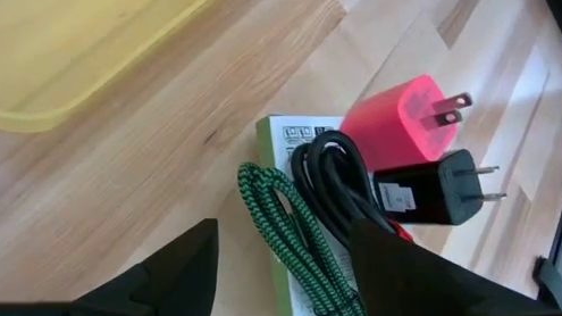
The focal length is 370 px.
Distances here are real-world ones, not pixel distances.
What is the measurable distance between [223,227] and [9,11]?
0.431 ft

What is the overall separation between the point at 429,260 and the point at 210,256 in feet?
0.160

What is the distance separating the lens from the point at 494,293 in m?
0.065

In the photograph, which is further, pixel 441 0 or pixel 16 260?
pixel 441 0

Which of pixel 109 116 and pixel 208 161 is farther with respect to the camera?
pixel 208 161

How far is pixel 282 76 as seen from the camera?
0.219m

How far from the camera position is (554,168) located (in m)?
0.414

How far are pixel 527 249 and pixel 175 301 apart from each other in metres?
0.394

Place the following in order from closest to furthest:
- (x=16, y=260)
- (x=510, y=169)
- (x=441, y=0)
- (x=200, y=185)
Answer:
(x=16, y=260)
(x=200, y=185)
(x=441, y=0)
(x=510, y=169)

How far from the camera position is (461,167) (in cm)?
18.0

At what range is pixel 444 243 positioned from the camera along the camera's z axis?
0.942ft

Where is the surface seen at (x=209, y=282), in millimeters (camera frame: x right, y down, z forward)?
(-18, 30, 87)

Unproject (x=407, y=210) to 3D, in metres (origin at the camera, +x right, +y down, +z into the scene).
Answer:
(0.062, 0.026, 0.186)

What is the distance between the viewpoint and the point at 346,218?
0.161 meters

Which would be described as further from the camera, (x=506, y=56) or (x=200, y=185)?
(x=506, y=56)

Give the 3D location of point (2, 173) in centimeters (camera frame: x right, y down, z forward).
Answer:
(-10.8, 0.6, 13.4)

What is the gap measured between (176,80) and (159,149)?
3.6cm

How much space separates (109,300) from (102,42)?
0.455 feet

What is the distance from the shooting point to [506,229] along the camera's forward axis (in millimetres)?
343

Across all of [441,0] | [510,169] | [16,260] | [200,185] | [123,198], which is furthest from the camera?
[510,169]

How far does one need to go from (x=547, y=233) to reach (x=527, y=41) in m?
0.203

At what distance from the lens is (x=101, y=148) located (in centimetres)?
15.6

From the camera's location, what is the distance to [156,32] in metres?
0.177
